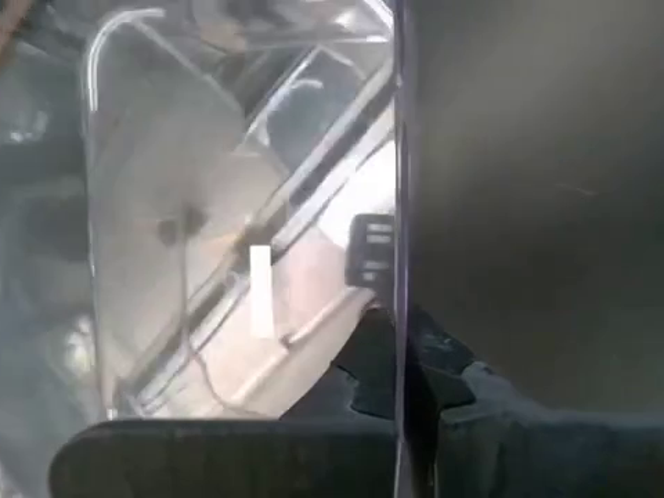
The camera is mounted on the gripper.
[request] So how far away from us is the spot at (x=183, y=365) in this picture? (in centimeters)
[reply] Approx. 19.2 cm.
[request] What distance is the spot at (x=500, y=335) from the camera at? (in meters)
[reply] Approx. 0.183 m.
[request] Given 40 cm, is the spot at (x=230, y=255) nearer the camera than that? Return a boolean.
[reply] True
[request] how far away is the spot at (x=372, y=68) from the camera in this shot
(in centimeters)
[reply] Approx. 17.1 cm.
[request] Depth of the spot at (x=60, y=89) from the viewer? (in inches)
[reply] Approx. 8.4 in.
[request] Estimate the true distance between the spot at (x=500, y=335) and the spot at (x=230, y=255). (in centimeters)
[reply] Approx. 11.6 cm.
